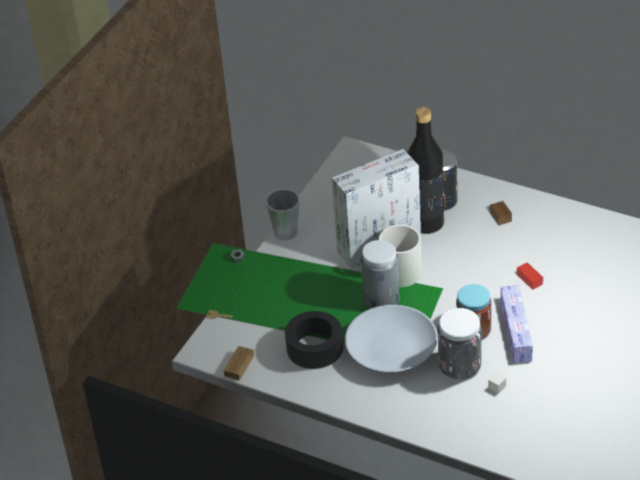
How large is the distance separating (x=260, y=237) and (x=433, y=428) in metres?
1.606

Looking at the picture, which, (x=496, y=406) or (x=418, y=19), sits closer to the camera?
(x=496, y=406)

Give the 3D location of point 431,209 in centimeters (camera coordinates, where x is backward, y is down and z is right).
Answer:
(-366.0, -6.4, 23.3)

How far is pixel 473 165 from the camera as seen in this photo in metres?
4.992

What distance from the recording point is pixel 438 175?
360.9 cm

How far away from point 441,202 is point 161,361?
2.879 ft

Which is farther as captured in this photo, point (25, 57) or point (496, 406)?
point (25, 57)

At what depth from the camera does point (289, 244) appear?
370.8cm

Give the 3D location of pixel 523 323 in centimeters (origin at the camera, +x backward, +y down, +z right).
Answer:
(-343.3, 16.4, 39.9)

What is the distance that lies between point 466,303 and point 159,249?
34.49 inches

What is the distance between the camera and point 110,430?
3.256m

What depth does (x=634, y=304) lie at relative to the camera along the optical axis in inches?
138.36

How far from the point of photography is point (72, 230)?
3.612 m

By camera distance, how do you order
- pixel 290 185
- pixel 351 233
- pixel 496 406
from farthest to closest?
1. pixel 290 185
2. pixel 351 233
3. pixel 496 406

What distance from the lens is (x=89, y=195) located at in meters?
3.635

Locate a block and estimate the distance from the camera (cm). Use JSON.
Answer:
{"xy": [500, 213], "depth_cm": 370.2}

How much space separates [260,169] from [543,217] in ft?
4.846

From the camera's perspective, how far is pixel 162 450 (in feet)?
10.549
